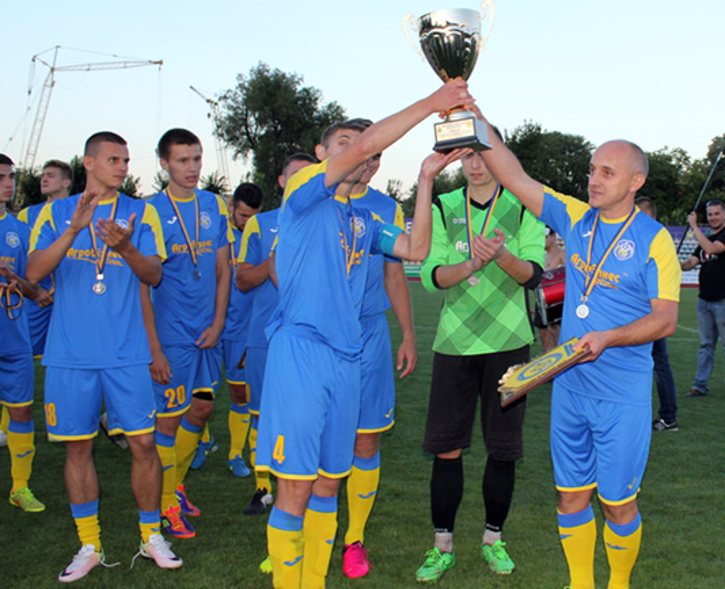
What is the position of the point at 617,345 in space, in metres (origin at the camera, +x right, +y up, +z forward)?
(1.18, -0.24, 3.44)

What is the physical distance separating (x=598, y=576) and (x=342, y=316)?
2.29m

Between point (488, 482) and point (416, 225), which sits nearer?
point (416, 225)

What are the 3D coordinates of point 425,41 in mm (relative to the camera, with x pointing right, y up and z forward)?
(317, 1272, 3765)

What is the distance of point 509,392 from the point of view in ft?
11.5

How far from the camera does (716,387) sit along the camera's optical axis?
10.4 m

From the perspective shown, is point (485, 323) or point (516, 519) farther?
point (516, 519)

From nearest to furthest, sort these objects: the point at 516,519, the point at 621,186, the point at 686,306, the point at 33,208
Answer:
the point at 621,186 < the point at 516,519 < the point at 33,208 < the point at 686,306

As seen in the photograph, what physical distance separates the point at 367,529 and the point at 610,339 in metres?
2.47

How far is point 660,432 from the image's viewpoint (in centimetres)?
795

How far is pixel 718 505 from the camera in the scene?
220 inches

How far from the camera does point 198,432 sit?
5641 millimetres

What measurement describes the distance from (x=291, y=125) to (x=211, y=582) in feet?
211

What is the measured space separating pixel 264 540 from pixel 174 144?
2.71 m

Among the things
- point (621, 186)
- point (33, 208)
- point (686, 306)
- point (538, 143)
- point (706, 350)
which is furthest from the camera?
point (538, 143)

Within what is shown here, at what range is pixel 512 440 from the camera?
4.44m

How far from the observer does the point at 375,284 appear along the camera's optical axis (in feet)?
15.2

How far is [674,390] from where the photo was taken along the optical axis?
7.97 metres

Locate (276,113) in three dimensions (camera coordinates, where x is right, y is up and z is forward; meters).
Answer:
(-7.61, 15.99, 66.02)

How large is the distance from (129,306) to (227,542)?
1.70 metres

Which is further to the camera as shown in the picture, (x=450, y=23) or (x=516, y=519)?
(x=516, y=519)

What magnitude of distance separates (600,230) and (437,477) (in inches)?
71.5

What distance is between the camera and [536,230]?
4521 mm
